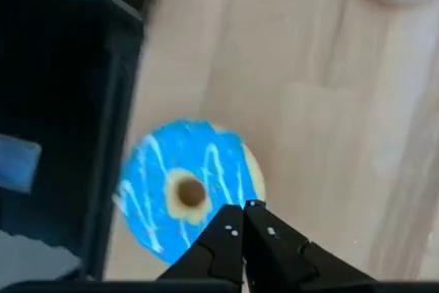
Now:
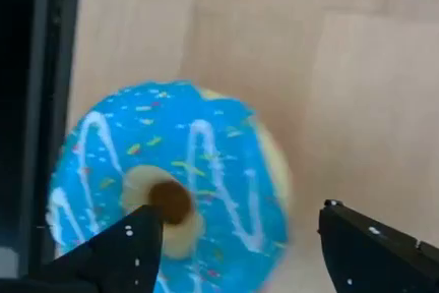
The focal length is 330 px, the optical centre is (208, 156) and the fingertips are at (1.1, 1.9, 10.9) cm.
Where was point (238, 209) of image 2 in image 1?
[231, 195]
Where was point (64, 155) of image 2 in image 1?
[131, 160]
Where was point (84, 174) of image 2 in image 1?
[144, 172]
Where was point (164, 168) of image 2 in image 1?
[190, 170]
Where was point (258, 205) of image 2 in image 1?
[242, 194]
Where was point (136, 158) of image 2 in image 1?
[174, 164]
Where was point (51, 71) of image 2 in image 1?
[118, 107]
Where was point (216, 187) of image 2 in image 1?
[220, 182]
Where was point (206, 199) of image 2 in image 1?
[214, 189]
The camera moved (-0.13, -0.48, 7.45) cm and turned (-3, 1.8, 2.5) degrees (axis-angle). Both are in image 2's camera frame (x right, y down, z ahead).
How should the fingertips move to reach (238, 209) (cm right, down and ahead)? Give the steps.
Same point in image 1: (231, 195)
Lens distortion: small
Without the rotation = (231, 195) rotated by (3, -1.8, -2.5) degrees = (222, 177)
Parallax in y = 177 - 209 = -32 px
Pixels from centre = 177 - 156 = 21 px
Depth = (focal length * move down - pixels from centre * move ahead) / parallax = (330 * (-0.48) - 21 * 7.45) / (-32) = (-158.4 - 156.45) / (-32) = -314.85 / (-32) = 9.8 cm
Right of the camera = (x - centre x) * depth / focal length = (238 - 208) * 9.8 / 330 = 0.9 cm
Down from the camera = (y - centre y) * depth / focal length = (209 - 156) * 9.8 / 330 = 1.6 cm
Offset = (right, down, depth) - fingertips = (0.9, 1.6, 9.8) - (1.1, 1.9, 10.9) = (-0.2, -0.3, -1.1) cm
Would the fingertips close on that exact spot? yes
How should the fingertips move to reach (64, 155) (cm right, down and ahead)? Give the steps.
Same point in image 1: (131, 160)
Lens distortion: small
Without the rotation = (131, 160) rotated by (3, -1.8, -2.5) degrees = (120, 146)
Parallax in x = 120 - 64 = 56 px
Pixels from centre = 120 - 208 = -88 px
Depth = (focal length * move right - pixels from centre * move ahead) / parallax = (330 * (-0.13) - (-88) * 7.45) / 56 = (-42.9 - (-655.6)) / 56 = 612.7 / 56 = 10.9 cm
Right of the camera = (x - centre x) * depth / focal length = (64 - 208) * 10.9 / 330 = -4.8 cm
Down from the camera = (y - centre y) * depth / focal length = (155 - 156) * 10.9 / 330 = 0.0 cm
Offset = (right, down, depth) - fingertips = (-4.8, 0.0, 10.9) - (1.1, 1.9, 10.9) = (-5.9, -1.9, 0.0) cm
Would the fingertips close on that exact spot? no
